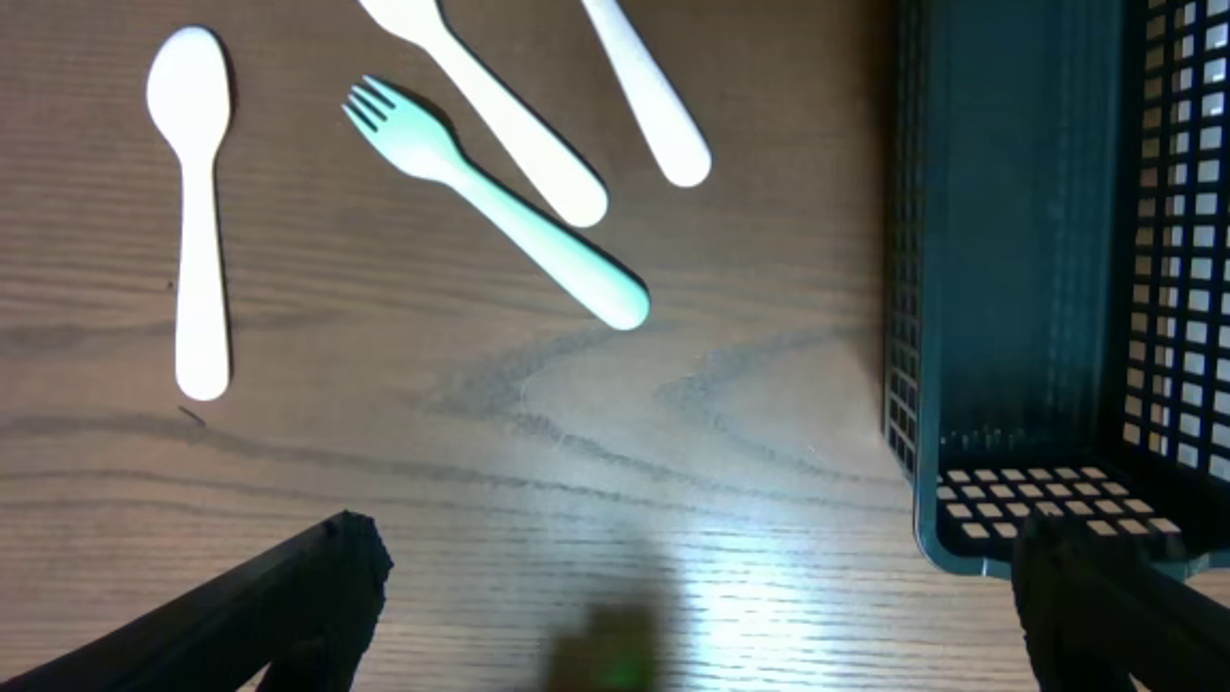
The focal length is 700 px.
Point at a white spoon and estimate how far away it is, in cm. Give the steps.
Position in the image: (187, 78)
Edge pixels: (182, 31), (218, 396)
Size in the image = √((218 - 182)² + (396 - 31)²) = 367 px
True size ≈ 15.8 cm
Distance = focal length · true size / size in the image = 700 · 15.8 / 367 = 30.1 cm
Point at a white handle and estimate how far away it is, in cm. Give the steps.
Position in the image: (564, 178)
Edge pixels: (444, 35), (598, 220)
Size in the image = √((598 - 444)² + (220 - 35)²) = 241 px
True size ≈ 10.2 cm
Distance = focal length · true size / size in the image = 700 · 10.2 / 241 = 29.6 cm
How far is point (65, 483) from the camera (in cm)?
31.3
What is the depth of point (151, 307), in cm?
30.6
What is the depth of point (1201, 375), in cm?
26.2
